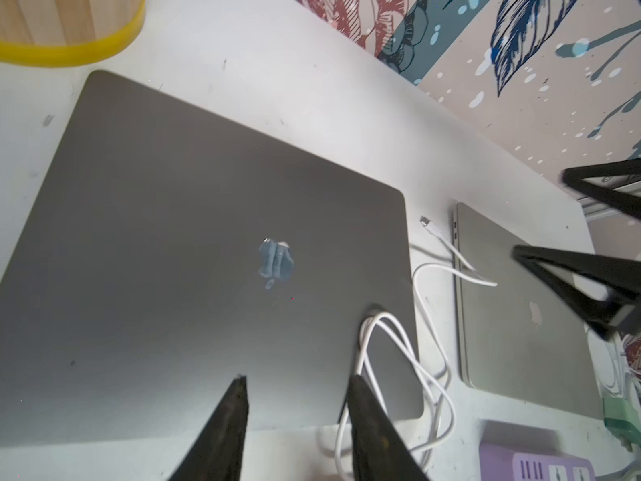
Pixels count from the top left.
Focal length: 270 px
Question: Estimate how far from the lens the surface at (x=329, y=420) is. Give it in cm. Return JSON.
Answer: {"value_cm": 20.2}

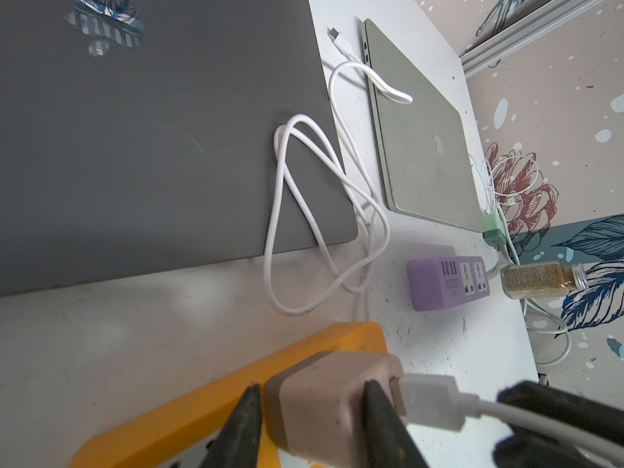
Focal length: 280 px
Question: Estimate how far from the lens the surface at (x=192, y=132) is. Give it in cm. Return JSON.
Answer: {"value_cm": 13.9}

